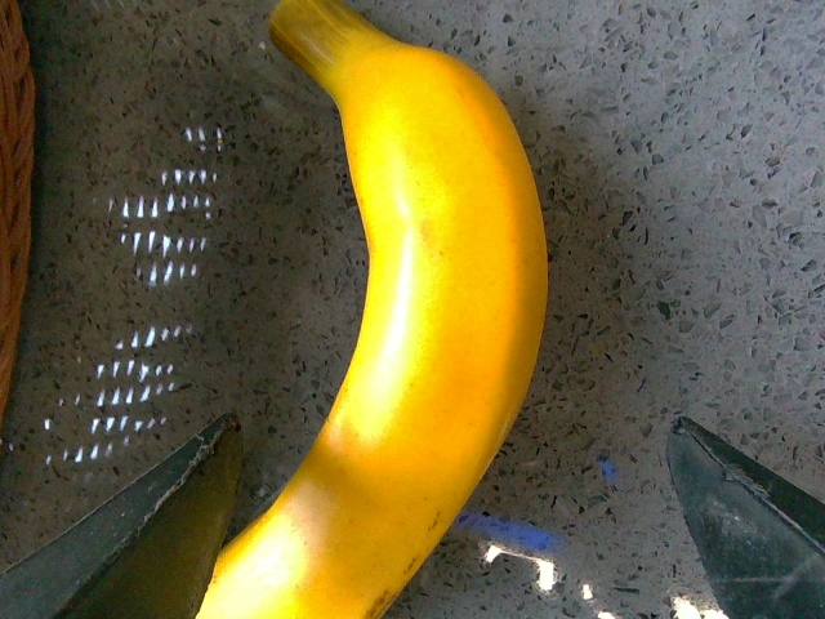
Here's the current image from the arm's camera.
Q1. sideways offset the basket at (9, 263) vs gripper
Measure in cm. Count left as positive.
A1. 11

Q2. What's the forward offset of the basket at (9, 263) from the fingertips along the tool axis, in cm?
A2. 5

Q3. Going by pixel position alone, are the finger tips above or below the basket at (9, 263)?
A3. below

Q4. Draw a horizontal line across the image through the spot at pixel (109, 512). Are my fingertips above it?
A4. yes

